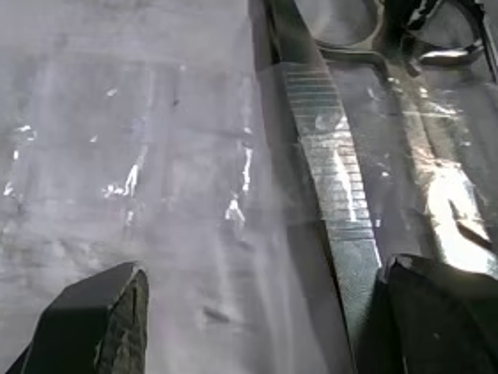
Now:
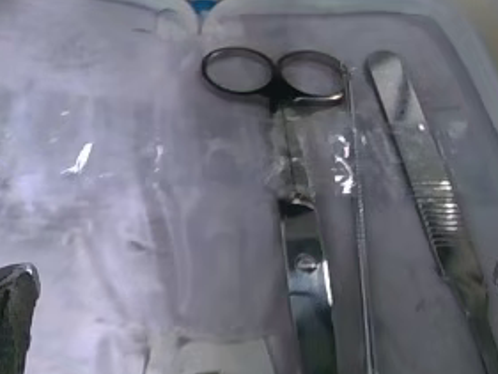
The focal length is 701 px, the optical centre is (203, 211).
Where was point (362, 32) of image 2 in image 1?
out of view
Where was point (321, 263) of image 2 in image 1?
hidden
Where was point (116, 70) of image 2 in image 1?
[182, 14]
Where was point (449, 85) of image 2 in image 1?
out of view
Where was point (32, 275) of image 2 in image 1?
on the gripper
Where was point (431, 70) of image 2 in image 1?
out of view
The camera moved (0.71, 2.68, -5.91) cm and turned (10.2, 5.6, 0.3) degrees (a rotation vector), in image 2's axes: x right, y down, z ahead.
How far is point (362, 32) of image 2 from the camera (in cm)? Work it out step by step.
In image 1: out of view, so can't triangulate
Depth by eye ≈ 22.6 cm
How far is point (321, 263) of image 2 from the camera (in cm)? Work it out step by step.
In image 1: hidden, so can't triangulate
Depth by eye ≈ 15.8 cm
